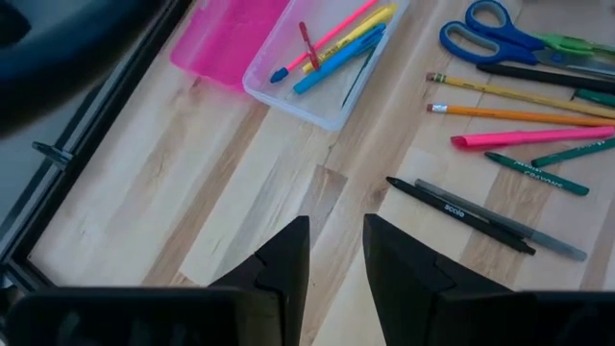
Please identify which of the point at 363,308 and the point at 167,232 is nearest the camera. The point at 363,308 is nearer.
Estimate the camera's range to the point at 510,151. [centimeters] 30.3 cm from the camera.
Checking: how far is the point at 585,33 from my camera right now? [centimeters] The point at 585,33 sits about 31.6 cm away.
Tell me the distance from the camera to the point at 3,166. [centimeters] 45.9 cm from the camera.
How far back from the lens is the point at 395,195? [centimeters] It's 32.2 cm away.
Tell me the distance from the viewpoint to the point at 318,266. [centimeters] Its depth is about 32.2 cm.
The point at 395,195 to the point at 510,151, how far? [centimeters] About 11.9 cm apart.
